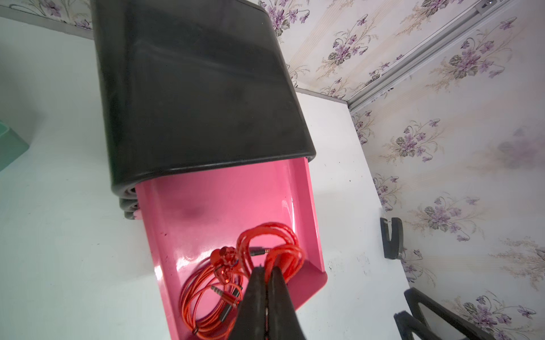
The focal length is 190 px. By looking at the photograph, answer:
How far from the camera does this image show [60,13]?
291 millimetres

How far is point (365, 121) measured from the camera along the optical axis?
27.69 inches

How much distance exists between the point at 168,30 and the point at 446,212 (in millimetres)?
717

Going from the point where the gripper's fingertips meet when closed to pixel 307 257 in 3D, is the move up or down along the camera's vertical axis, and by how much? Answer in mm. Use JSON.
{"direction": "down", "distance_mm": 61}

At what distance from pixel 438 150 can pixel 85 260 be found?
2.537 ft

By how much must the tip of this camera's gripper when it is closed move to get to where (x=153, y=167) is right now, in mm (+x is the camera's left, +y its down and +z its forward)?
(75, -51, 30)

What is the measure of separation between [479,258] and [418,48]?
54.2 centimetres

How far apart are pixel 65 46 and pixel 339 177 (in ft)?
1.90

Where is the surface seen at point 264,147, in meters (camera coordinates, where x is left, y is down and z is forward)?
(0.004, -0.018, 0.176)

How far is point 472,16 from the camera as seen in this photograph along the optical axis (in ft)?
1.49

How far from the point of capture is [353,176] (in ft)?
1.82

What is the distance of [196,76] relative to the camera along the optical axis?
0.16 m

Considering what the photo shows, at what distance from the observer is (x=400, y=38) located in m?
0.51

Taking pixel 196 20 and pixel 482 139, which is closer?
pixel 196 20

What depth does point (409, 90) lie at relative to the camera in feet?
1.93

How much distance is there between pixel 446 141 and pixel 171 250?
68.7 centimetres

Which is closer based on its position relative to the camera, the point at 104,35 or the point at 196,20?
the point at 104,35

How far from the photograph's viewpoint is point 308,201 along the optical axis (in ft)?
0.78

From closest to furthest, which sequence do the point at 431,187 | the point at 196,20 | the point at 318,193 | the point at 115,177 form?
the point at 115,177 < the point at 196,20 < the point at 318,193 < the point at 431,187

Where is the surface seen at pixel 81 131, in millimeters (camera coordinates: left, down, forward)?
(253, -46, 257)

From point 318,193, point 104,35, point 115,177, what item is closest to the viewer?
point 115,177

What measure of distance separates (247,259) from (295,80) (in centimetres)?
54.8

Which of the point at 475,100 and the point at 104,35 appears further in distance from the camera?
the point at 475,100

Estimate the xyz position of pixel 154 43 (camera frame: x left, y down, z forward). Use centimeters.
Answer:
(9.0, -9.2, 15.0)

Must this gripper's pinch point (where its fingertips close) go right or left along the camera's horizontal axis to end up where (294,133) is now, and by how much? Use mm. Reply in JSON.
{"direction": "right", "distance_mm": 27}

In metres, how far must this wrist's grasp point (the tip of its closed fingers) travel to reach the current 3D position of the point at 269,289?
0.02

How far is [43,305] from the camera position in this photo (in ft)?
0.64
